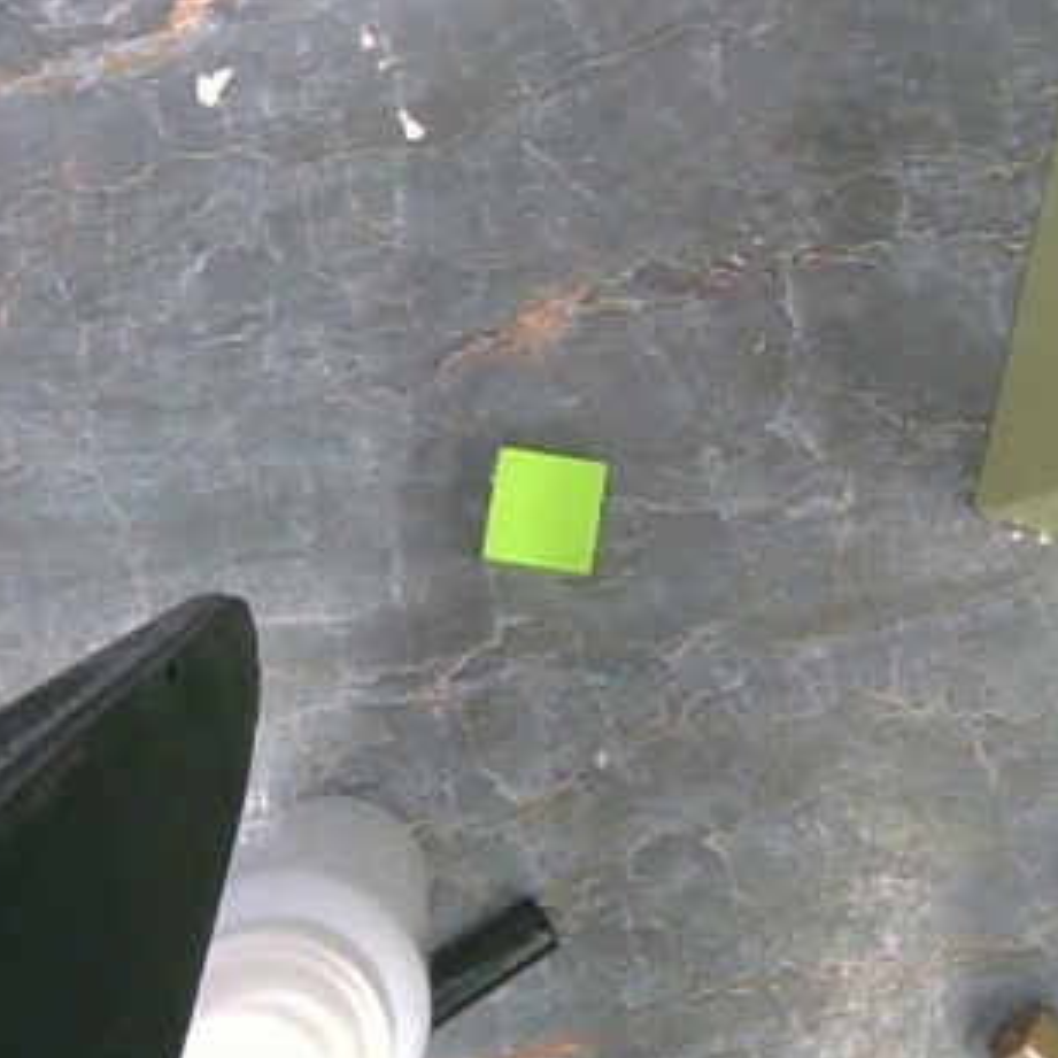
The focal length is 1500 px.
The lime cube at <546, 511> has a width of 2.6 centimetres.
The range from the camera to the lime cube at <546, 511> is 32.8 centimetres.
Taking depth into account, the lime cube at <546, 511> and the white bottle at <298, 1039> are 15.3 centimetres apart.
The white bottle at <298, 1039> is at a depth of 18.9 centimetres.
